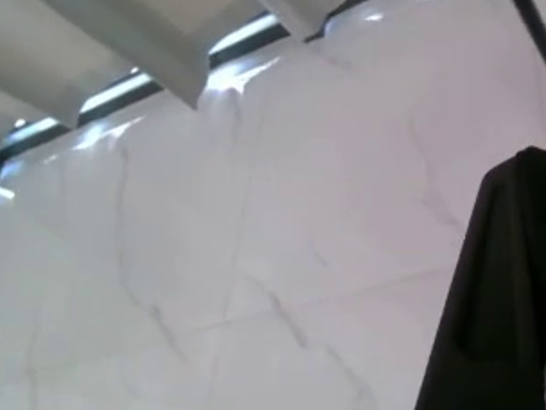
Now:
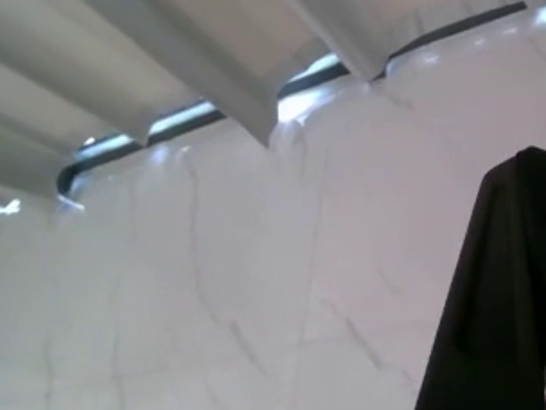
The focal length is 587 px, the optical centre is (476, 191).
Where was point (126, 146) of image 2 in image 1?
[54, 129]
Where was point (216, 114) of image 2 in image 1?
[151, 86]
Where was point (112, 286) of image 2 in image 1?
[35, 275]
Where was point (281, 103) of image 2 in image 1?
[217, 69]
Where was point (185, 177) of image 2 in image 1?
[116, 157]
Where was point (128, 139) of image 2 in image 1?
[55, 122]
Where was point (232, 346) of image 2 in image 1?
[153, 331]
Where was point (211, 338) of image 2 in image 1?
[131, 324]
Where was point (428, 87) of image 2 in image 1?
[368, 44]
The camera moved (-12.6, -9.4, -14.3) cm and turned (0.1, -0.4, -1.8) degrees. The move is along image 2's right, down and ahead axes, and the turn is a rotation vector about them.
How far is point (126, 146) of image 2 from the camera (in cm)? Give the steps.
In image 1: (54, 129)
Lens distortion: too large to triangulate
Estimated depth ≈ 211.8 cm
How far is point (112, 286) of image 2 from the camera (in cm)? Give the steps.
In image 1: (35, 275)
Lens distortion: too large to triangulate
Estimated depth ≈ 183.0 cm
